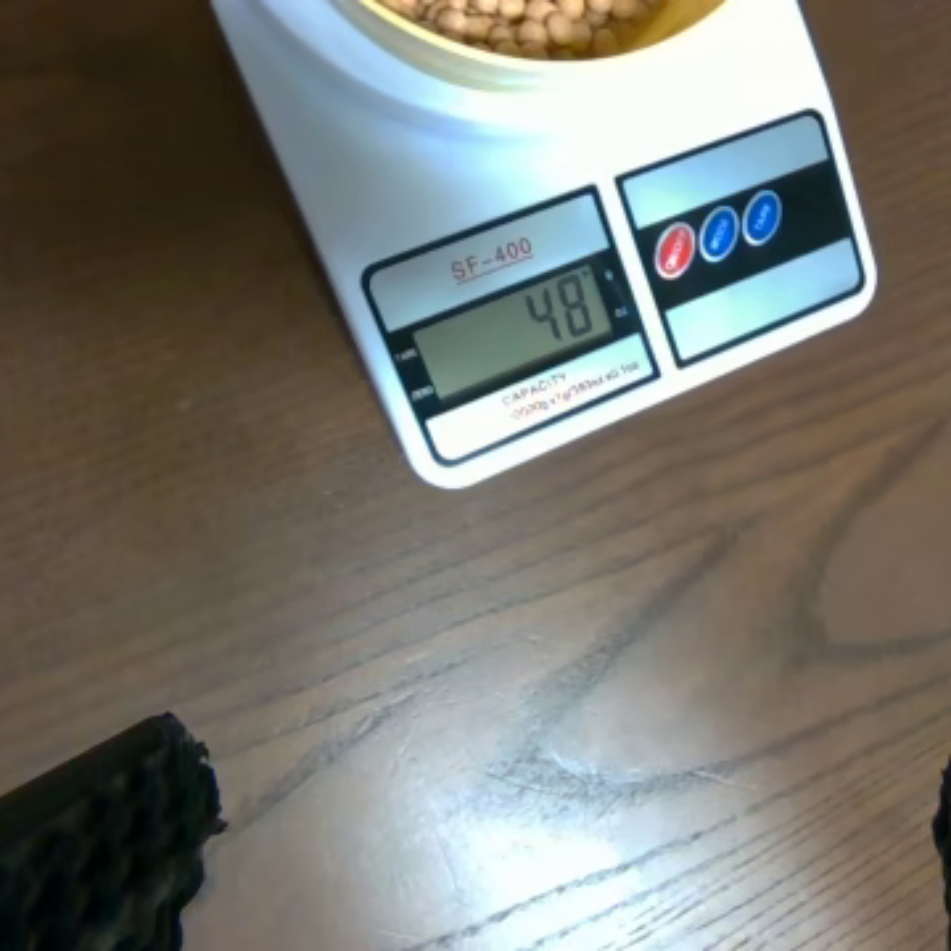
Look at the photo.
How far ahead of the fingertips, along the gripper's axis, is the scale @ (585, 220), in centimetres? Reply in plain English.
In the pointing direction, the distance still to close between the jaws and the scale @ (585, 220) is 16.5 cm.

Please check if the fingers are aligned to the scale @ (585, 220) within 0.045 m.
yes

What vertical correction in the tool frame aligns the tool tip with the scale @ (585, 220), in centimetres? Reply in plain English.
The gripper's vertical error to the scale @ (585, 220), expressed in its own frame, is 3.2 cm up.

